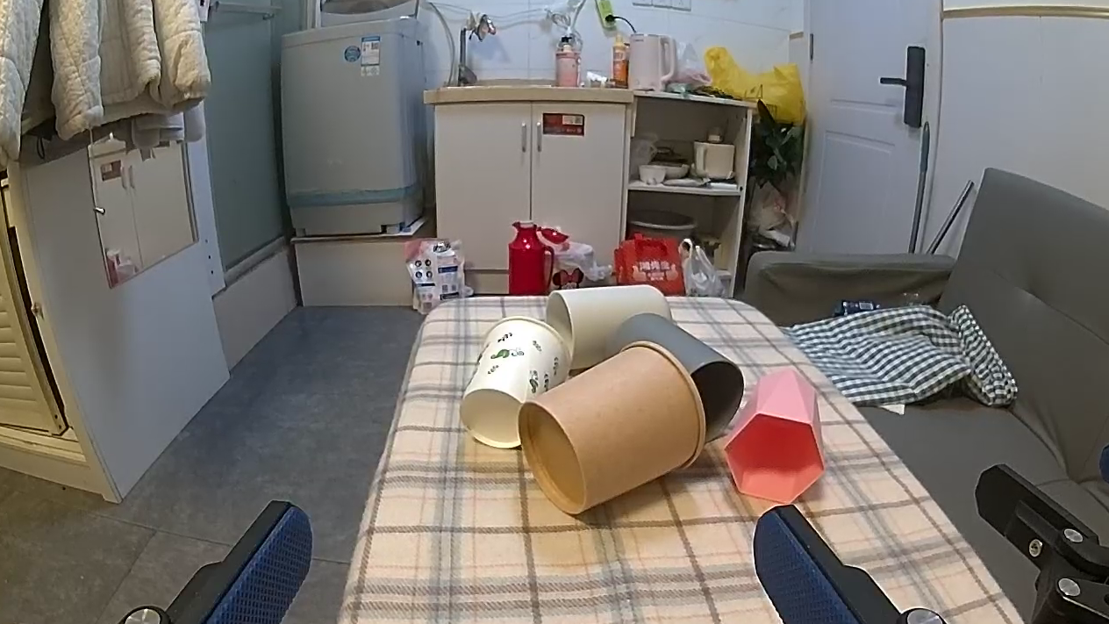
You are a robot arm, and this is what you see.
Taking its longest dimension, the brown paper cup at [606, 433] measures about 114 mm.
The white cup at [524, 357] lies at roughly 383 mm from the camera.
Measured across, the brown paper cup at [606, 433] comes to 75 mm.
